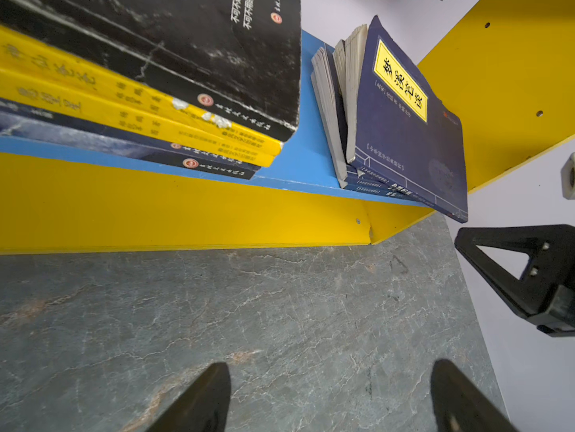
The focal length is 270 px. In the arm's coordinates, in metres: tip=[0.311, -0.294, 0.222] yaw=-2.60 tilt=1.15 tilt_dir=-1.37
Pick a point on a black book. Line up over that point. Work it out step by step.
Black book: at (211, 46)
Where the gripper would land: (181, 398)
Offset right in the picture ≈ -0.067 m (as if seen from straight overhead; perspective puts the point's pixel right of the landing spot)
Offset up in the picture ≈ 0.117 m
Picture right, in the arm's axes = (cos(yaw), sin(yaw)) = (cos(-2.60), sin(-2.60)) = (-0.857, -0.516)
Picture up, in the arm's axes = (-sin(yaw), cos(yaw)) = (0.516, -0.857)
Move = offset right × picture right + offset up × picture up = -0.067 × (-0.857, -0.516) + 0.117 × (0.516, -0.857) = (0.118, -0.066) m
Goal = tip + move = (0.311, -0.294) + (0.118, -0.066) = (0.429, -0.360) m
Distance to move = √(0.118² + (-0.066)²) = 0.135 m
Lined up already (within 0.02 m)? 0.135 ≥ 0.02, so no
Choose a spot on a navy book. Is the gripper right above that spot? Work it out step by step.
Navy book: at (404, 134)
Where the gripper would land: (181, 398)
Offset right in the picture ≈ 0.099 m
Offset up in the picture ≈ 0.195 m
Picture right, in the arm's axes = (cos(yaw), sin(yaw)) = (cos(-2.60), sin(-2.60)) = (-0.857, -0.516)
Picture up, in the arm's axes = (-sin(yaw), cos(yaw)) = (0.516, -0.857)
Move = offset right × picture right + offset up × picture up = 0.099 × (-0.857, -0.516) + 0.195 × (0.516, -0.857) = (0.016, -0.218) m
Goal = tip + move = (0.311, -0.294) + (0.016, -0.218) = (0.327, -0.512) m
Distance to move = √(0.016² + (-0.218)²) = 0.219 m
Lined up (within 0.02 m)? 0.219 ≥ 0.02, so no
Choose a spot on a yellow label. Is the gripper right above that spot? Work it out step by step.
Yellow label: at (388, 67)
Where the gripper would land: (181, 398)
Offset right in the picture ≈ 0.064 m
Offset up in the picture ≈ 0.236 m
Picture right, in the arm's axes = (cos(yaw), sin(yaw)) = (cos(-2.60), sin(-2.60)) = (-0.857, -0.516)
Picture up, in the arm's axes = (-sin(yaw), cos(yaw)) = (0.516, -0.857)
Move = offset right × picture right + offset up × picture up = 0.064 × (-0.857, -0.516) + 0.236 × (0.516, -0.857) = (0.067, -0.235) m
Goal = tip + move = (0.311, -0.294) + (0.067, -0.235) = (0.378, -0.529) m
Distance to move = √(0.067² + (-0.235)²) = 0.244 m
Lined up (within 0.02 m)? 0.244 ≥ 0.02, so no
